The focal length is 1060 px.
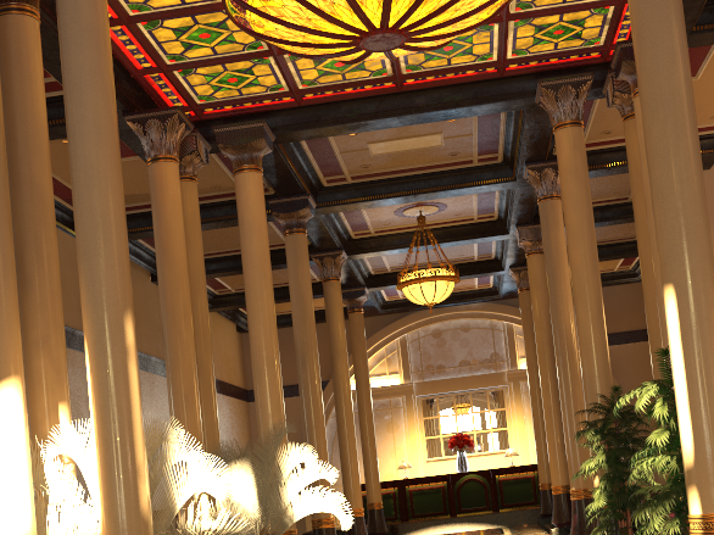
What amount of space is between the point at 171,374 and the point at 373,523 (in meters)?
12.6

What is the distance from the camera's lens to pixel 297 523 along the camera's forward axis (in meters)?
28.5

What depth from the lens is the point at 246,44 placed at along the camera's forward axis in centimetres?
1181

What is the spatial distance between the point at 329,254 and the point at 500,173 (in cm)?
454

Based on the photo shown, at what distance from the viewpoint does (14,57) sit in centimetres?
863

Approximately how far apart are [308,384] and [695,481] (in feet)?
32.5

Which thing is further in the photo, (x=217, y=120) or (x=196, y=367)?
(x=217, y=120)

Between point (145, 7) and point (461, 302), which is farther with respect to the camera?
point (461, 302)

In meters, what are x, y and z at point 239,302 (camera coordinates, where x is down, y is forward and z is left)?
(0.86, 25.20, 2.74)

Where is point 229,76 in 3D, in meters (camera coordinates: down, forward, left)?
(-2.15, 12.60, 1.47)

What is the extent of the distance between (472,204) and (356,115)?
20.6ft

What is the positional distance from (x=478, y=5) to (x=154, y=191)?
432cm

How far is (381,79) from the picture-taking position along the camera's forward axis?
43.1 feet

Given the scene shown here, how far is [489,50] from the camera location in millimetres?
12673

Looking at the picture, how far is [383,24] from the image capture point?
1028cm

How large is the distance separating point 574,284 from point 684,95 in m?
5.69

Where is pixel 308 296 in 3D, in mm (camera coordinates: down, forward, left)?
(465, 16478, 723)

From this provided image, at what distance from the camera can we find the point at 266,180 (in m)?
16.8

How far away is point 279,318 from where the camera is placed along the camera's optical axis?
2886cm

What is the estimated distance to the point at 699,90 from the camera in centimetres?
1487

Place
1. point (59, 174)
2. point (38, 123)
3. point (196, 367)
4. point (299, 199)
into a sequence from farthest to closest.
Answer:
point (299, 199), point (59, 174), point (196, 367), point (38, 123)

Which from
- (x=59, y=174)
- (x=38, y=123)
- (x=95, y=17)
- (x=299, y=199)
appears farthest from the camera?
(x=299, y=199)

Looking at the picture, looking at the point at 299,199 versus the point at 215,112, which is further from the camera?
the point at 299,199
